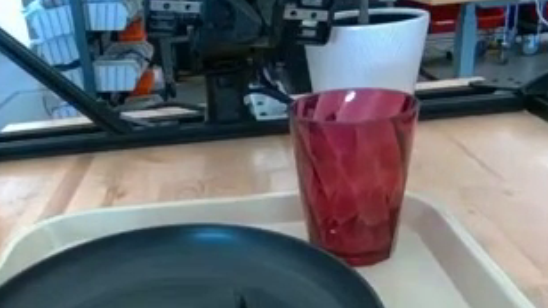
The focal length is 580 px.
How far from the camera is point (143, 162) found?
2.239ft

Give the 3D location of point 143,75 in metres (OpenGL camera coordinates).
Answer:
(-0.714, 0.423, -3.098)

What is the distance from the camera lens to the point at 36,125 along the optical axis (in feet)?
2.723

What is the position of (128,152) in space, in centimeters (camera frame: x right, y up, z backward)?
(-18.7, 0.3, -72.3)

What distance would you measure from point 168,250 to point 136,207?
4.70 inches

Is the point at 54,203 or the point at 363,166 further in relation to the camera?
the point at 54,203

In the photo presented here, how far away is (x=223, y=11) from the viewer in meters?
0.542

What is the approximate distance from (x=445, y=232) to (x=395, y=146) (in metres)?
0.088

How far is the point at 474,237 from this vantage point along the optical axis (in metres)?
0.470

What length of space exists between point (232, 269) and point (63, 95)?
1.391 ft

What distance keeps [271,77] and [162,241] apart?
42.0cm

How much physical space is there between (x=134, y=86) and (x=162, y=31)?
2576 mm

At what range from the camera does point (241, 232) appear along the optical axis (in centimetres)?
41.0

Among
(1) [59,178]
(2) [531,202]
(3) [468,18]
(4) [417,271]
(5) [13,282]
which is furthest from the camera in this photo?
(3) [468,18]

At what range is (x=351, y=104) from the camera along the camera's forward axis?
1.529ft

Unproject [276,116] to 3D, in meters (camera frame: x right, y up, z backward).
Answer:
(0.000, 0.047, -0.760)

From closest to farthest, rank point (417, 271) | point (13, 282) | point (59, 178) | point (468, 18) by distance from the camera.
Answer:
point (13, 282), point (417, 271), point (59, 178), point (468, 18)

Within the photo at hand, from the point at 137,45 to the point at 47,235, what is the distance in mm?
2832

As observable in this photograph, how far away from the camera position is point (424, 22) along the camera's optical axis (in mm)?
619

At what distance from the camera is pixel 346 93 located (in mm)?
467

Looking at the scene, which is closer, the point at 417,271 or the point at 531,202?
the point at 417,271

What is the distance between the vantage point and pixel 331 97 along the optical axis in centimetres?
46.4

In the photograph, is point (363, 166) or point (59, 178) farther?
point (59, 178)
